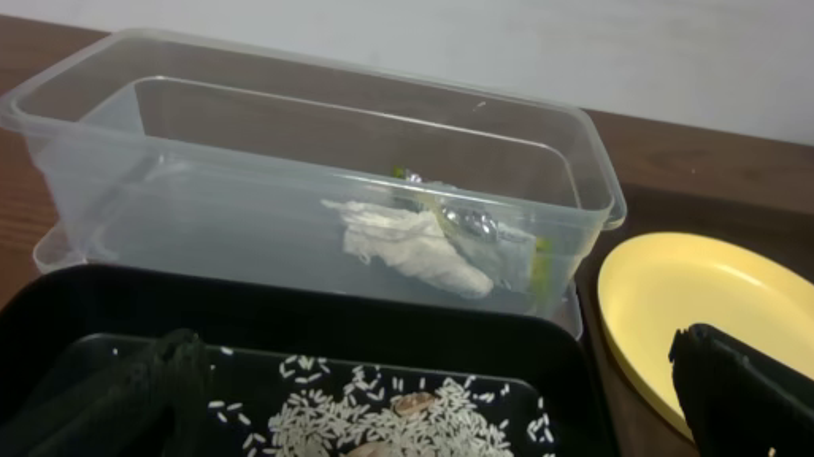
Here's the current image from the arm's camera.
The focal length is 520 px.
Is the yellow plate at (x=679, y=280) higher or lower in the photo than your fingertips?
higher

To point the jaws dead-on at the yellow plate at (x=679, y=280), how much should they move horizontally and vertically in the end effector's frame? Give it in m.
right: 0.173 meters and down: 0.159 meters

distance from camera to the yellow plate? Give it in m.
approximately 0.368 meters

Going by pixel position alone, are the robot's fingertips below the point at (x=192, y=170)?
yes

